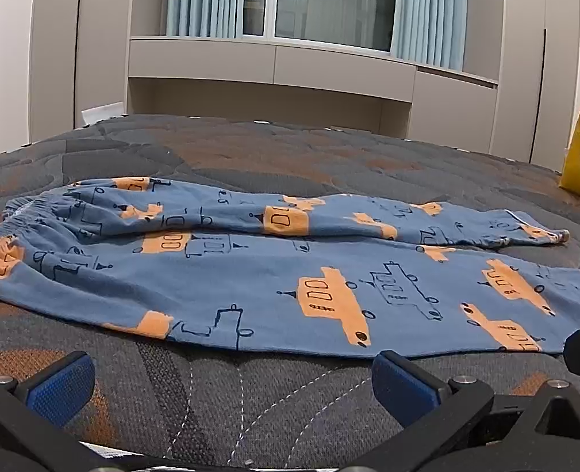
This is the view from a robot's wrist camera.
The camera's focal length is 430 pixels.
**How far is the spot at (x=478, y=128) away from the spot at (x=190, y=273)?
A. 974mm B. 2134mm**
B

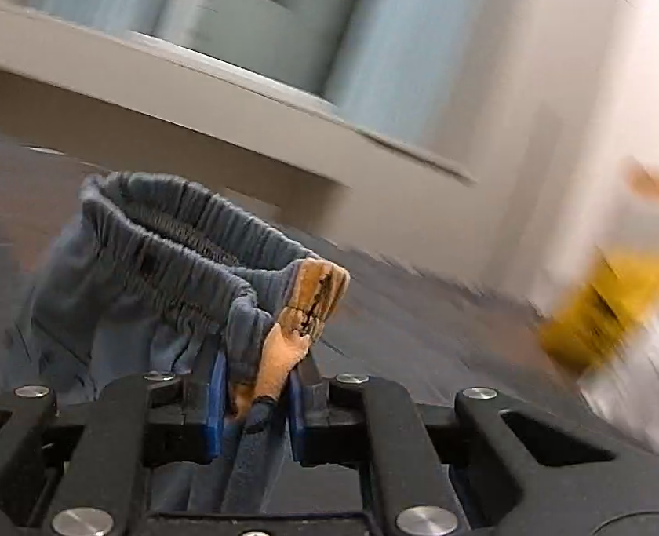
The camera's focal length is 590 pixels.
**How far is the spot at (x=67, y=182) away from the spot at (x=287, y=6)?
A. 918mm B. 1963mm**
B

